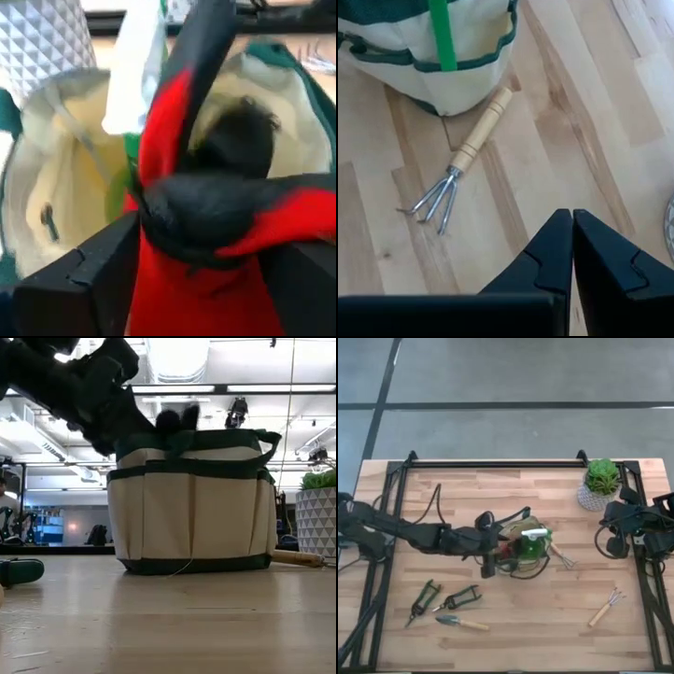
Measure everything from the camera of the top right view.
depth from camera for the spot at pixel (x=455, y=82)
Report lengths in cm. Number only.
26.0
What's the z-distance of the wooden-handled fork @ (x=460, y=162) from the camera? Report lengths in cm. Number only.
31.7
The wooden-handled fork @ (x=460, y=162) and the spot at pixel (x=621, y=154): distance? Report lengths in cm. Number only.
16.1
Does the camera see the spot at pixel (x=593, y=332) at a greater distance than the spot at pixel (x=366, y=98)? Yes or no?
No.
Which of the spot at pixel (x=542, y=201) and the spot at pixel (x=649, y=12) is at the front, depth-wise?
spot at pixel (x=542, y=201)
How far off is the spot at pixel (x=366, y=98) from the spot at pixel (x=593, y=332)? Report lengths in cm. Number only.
32.4
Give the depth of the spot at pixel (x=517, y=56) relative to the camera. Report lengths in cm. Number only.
36.2
